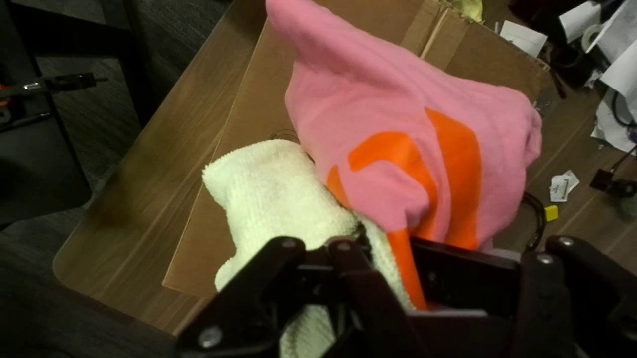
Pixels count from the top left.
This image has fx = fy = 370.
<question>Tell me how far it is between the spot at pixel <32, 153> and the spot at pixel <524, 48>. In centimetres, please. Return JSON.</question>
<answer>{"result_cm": 86.7}</answer>
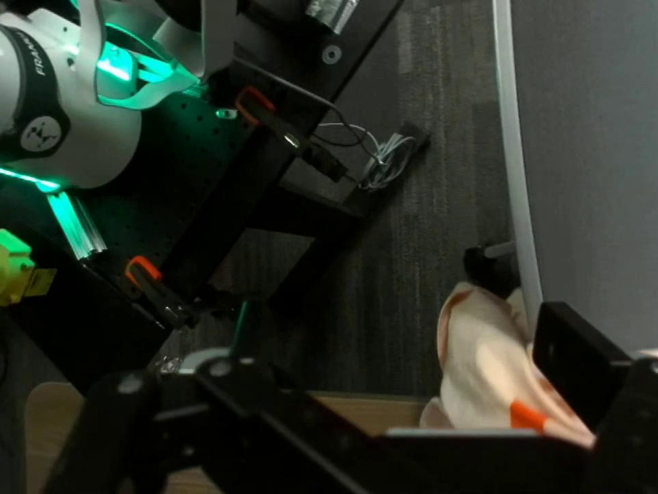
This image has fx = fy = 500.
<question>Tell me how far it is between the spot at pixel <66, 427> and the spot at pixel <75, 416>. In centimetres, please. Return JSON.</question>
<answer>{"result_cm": 2.4}</answer>
